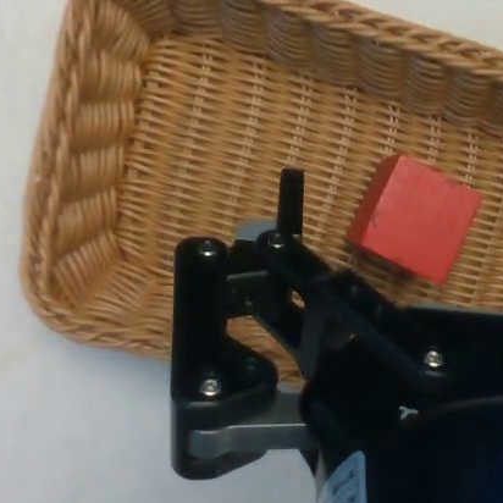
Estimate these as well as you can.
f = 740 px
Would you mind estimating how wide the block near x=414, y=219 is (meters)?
It measures about 0.058 meters.
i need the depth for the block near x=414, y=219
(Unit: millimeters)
It's about 382 millimeters away.
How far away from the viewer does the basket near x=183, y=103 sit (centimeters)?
40.4 centimeters.
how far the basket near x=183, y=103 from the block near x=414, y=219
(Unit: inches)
Straight line: 5.5 inches.
